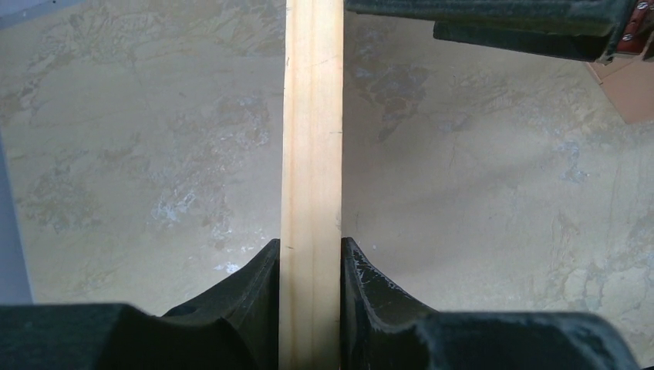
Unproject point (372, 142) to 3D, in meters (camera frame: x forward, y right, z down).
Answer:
(0.444, 0.055, -0.061)

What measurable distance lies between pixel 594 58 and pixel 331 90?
0.436 ft

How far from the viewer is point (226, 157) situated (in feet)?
1.502

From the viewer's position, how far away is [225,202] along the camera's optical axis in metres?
0.453

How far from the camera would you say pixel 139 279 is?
0.455 m

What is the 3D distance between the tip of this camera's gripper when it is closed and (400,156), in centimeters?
31.5

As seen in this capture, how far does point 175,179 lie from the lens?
1.512 ft

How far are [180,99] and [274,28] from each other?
16.8 cm

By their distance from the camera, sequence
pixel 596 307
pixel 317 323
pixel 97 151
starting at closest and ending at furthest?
pixel 317 323 < pixel 596 307 < pixel 97 151

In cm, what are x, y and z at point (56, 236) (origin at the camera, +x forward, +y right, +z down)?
(46.8, -39.4, 6.9)

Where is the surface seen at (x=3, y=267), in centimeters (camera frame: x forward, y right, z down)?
(47.1, -47.1, 11.3)

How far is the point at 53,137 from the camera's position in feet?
1.574

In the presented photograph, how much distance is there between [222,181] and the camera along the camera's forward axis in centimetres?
45.6

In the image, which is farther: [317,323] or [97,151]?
[97,151]

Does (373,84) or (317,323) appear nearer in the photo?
(317,323)

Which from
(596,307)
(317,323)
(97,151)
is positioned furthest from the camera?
(97,151)

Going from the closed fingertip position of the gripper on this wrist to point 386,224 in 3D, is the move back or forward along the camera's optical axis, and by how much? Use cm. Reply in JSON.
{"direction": "forward", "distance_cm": 28.7}

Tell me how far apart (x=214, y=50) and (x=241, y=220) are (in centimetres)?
24.5

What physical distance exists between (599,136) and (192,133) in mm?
544

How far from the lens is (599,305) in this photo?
0.410 meters

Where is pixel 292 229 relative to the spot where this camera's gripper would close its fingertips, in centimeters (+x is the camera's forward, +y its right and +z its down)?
(-3.6, -0.6, -1.1)

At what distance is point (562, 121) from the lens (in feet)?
1.405

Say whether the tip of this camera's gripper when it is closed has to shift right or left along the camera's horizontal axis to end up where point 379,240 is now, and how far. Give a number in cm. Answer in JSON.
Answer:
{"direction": "right", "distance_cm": 6.9}

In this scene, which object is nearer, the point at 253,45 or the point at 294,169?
the point at 294,169

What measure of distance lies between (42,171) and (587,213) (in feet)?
2.466

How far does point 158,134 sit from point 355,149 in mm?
281

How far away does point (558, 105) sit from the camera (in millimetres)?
430
